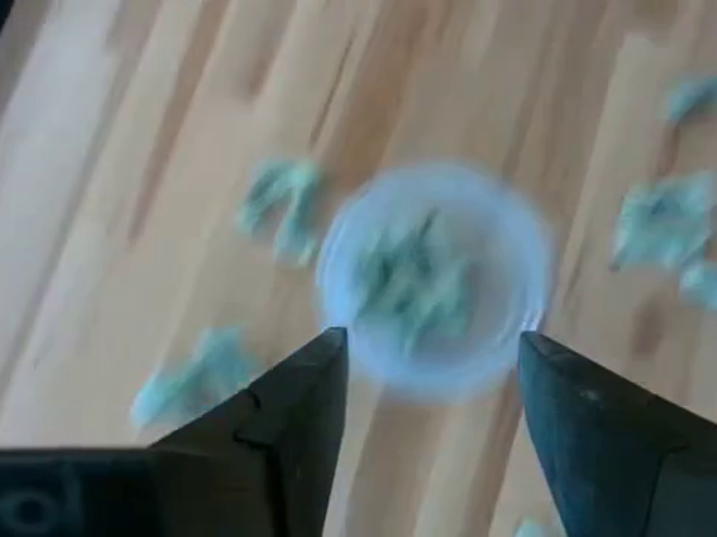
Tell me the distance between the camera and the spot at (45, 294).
0.322 m.
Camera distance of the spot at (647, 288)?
0.296 m.
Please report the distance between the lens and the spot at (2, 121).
0.340 m.
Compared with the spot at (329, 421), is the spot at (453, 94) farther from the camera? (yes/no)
Yes.
